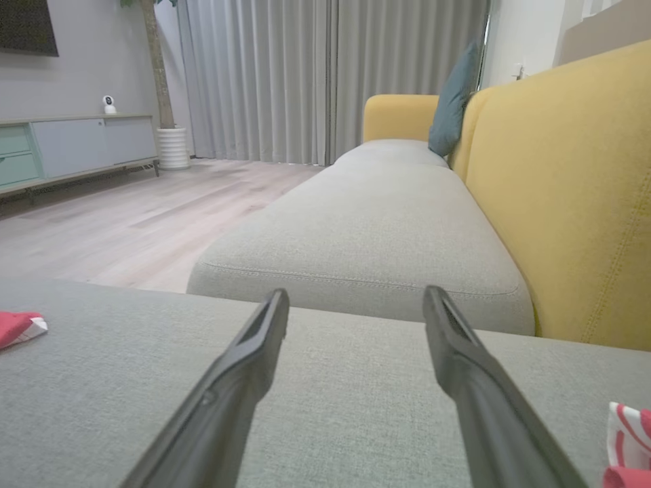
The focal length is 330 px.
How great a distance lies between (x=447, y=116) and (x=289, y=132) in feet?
8.014

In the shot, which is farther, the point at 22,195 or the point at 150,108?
the point at 150,108

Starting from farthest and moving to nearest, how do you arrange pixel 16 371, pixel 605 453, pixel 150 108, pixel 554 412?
pixel 150 108
pixel 16 371
pixel 554 412
pixel 605 453

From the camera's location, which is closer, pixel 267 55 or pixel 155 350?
pixel 155 350

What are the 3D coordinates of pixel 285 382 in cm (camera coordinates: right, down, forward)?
(-2.9, 9.9, 23.5)

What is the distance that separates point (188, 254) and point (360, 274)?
43.98 inches

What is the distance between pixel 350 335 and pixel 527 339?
0.177 metres

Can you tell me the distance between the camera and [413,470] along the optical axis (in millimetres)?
166

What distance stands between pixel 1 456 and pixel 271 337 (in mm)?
217

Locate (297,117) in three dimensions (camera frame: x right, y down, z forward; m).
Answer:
(-0.289, -1.322, 3.653)

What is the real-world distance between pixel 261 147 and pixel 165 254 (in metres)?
2.670

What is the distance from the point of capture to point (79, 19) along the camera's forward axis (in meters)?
2.566

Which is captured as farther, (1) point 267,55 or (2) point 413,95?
(1) point 267,55

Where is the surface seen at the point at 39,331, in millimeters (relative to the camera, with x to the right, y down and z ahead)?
(-254, 78, 303)

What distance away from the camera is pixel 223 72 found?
3692 mm

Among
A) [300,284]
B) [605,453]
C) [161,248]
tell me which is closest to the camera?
[605,453]

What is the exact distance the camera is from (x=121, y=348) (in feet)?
0.920

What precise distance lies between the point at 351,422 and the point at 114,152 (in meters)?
2.961

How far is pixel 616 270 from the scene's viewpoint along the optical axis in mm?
357

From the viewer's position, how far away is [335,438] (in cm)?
18.7

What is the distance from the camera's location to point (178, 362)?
260 millimetres

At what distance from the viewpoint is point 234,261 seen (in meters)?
0.542

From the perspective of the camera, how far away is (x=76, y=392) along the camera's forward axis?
9.07 inches
